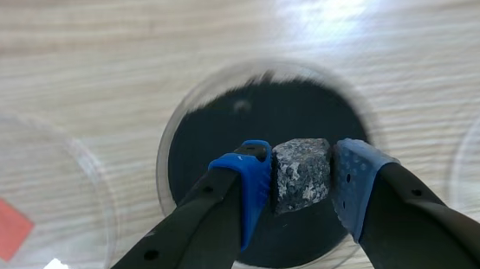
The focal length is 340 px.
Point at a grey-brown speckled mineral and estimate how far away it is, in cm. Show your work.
Position in the image: (300, 159)
Edges: (301, 139), (301, 208)
Apparent size = 208 − 139 = 69 px
Actual size ≈ 3.0 cm
Distance = focal length × actual size ÷ apparent size = 340 × 3.0 ÷ 69 = 14.8 cm
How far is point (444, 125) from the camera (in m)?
0.147
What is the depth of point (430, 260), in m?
0.089
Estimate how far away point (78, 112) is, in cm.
14.0
